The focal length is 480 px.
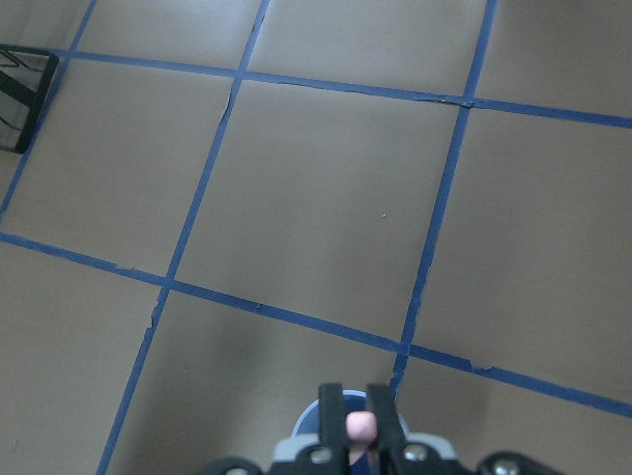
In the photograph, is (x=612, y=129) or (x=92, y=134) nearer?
(x=612, y=129)

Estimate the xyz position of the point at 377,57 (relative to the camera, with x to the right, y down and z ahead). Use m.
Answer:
(0.063, -0.184, 0.488)

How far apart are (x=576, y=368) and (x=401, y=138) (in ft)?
0.816

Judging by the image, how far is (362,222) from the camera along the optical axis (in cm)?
44.7

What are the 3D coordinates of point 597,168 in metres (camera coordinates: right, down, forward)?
(0.242, -0.059, 0.408)

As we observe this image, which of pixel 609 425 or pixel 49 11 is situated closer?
pixel 609 425

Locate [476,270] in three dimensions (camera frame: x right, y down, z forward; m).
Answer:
(0.138, 0.028, 0.411)

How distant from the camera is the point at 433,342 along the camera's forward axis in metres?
0.405

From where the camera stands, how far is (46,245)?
52.9 cm

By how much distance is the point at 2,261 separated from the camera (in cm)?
53.7

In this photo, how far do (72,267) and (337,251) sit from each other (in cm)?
28.8

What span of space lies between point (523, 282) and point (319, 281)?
0.176m

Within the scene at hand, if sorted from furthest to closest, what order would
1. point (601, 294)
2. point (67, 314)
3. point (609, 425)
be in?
point (67, 314) → point (601, 294) → point (609, 425)

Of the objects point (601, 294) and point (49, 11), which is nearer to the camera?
point (601, 294)

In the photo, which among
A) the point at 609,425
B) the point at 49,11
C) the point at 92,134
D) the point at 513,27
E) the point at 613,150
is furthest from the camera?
the point at 49,11

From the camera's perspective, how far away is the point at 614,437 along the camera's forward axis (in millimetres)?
355

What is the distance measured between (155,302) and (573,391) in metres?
0.380

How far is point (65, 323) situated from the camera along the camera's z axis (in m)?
0.497

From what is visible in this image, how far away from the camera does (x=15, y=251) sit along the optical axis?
1.763 ft

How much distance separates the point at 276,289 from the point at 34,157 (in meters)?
0.346

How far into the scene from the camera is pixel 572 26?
1.463 feet

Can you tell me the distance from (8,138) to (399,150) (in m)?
0.466

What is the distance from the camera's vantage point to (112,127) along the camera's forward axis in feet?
1.801
